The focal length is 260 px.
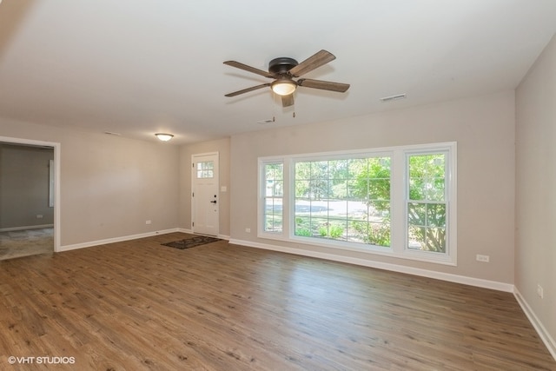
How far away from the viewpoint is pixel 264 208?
18.9 feet

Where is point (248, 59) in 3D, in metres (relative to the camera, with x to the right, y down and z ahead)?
(-0.29, -1.24, 2.53)

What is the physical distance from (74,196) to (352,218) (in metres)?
5.82

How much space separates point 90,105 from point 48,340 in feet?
10.3

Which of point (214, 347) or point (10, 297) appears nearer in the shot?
point (214, 347)

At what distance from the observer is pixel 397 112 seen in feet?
13.5

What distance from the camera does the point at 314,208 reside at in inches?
202

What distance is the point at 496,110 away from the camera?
3.40 metres

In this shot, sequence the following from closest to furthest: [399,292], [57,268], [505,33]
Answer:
1. [505,33]
2. [399,292]
3. [57,268]

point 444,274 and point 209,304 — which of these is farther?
point 444,274

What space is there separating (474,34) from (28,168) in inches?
431

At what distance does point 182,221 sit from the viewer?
7.63 m

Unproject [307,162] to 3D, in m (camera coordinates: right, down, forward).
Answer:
(0.60, -0.47, 5.21)

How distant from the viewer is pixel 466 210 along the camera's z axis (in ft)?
11.8

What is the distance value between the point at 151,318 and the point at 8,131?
4785 millimetres

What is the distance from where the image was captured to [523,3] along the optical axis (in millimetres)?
1773

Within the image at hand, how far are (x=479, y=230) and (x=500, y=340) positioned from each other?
1618 mm

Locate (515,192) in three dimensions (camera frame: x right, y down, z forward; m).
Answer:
(3.01, 0.09, 3.27)

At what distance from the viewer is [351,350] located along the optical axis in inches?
84.7

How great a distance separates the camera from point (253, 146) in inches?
229

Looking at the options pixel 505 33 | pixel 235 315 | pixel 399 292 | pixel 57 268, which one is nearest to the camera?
pixel 505 33

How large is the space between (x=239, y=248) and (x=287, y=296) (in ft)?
8.70
